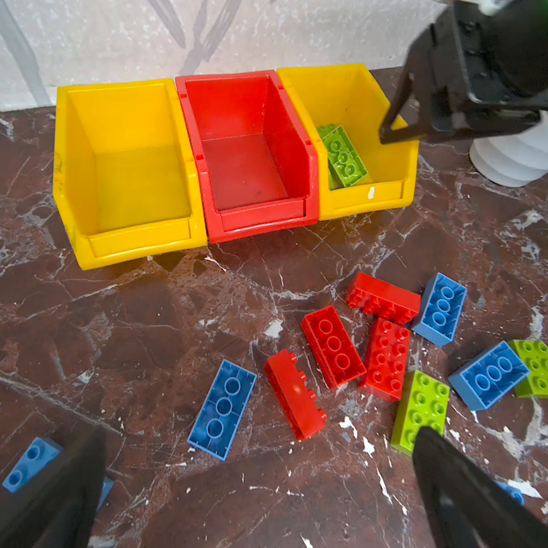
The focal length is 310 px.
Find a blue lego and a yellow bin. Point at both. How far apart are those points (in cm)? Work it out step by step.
Blue lego: at (212, 433), depth ≈ 24.3 cm
Yellow bin: at (126, 177), depth ≈ 37.3 cm
Gap across the image ≈ 25.5 cm
Depth gap = 37.3 - 24.3 = 13.0 cm
Straight-line distance = √(gap across the image² + depth gap²) = √(25.5² + 13.0²) = 28.6 cm
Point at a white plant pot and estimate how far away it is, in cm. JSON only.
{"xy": [511, 160], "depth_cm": 39.8}
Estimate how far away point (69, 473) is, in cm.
7.8
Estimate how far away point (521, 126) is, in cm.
22.9
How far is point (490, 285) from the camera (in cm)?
35.6
